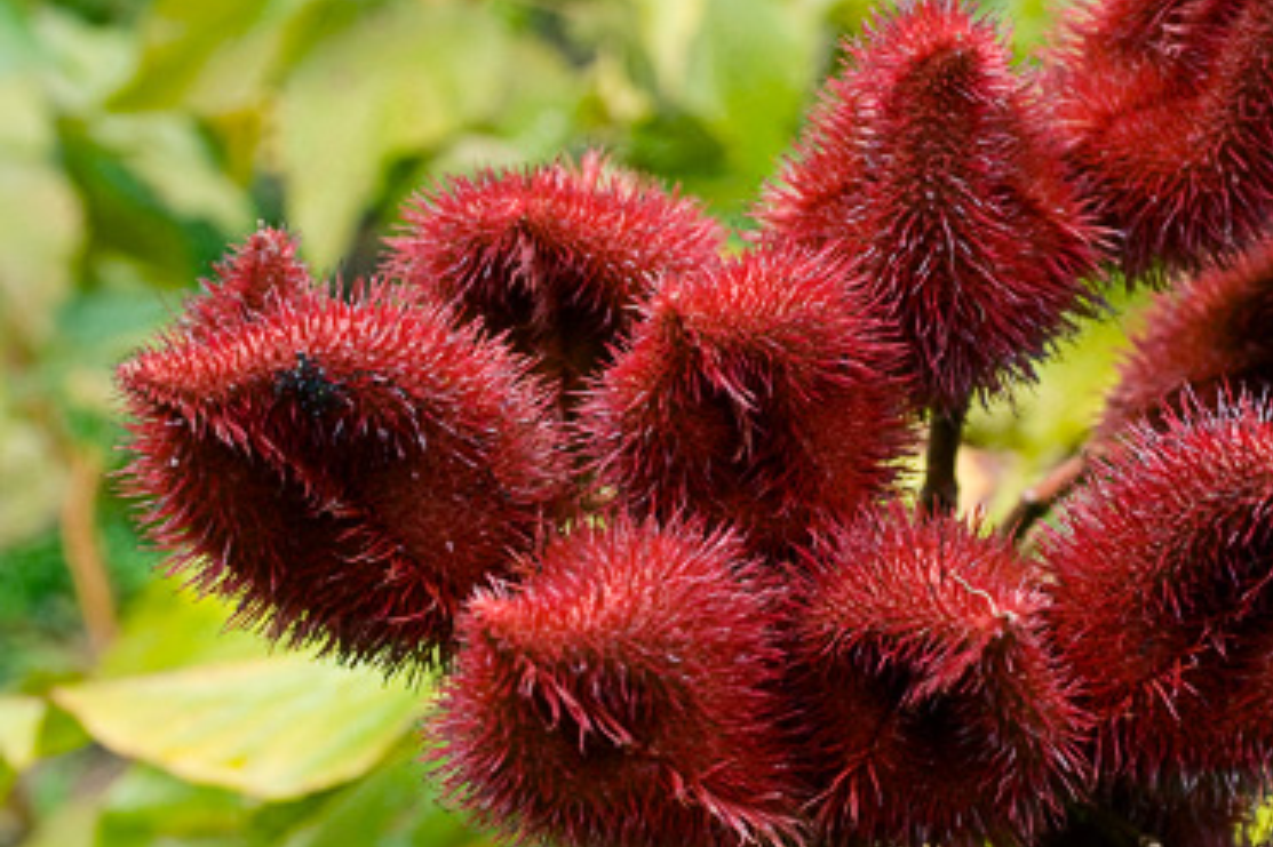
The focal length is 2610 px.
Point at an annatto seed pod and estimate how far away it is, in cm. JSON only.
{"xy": [341, 461], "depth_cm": 23.9}
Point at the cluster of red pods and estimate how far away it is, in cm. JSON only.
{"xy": [893, 632], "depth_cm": 23.0}
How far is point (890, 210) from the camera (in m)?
0.249
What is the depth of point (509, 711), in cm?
22.7
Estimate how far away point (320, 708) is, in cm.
33.1
